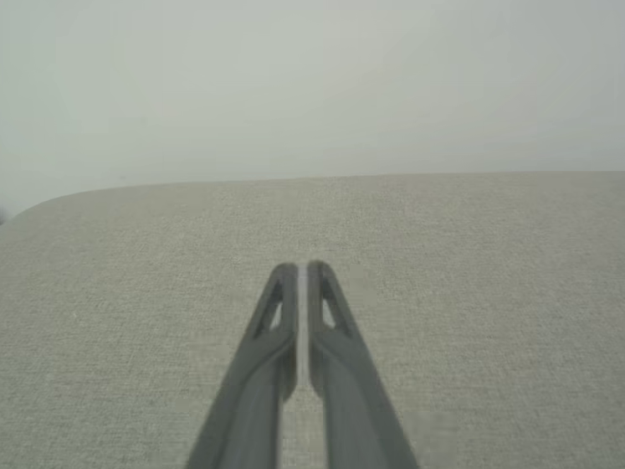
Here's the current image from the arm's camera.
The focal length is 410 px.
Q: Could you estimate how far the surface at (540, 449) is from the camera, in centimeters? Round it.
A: Around 19 centimeters.
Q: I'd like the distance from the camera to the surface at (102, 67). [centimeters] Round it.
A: Looks like 64 centimeters.
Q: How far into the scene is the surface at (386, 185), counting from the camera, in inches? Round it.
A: Around 19 inches.
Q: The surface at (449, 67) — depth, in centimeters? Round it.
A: 60 centimeters, roughly.
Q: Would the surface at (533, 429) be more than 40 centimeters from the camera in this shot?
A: no
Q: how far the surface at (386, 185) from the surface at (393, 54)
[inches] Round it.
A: Just about 9 inches.
